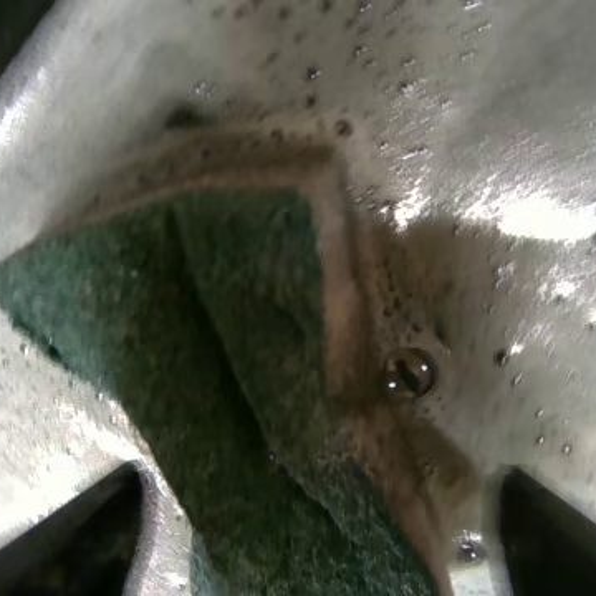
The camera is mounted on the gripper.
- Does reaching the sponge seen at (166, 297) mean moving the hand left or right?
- left
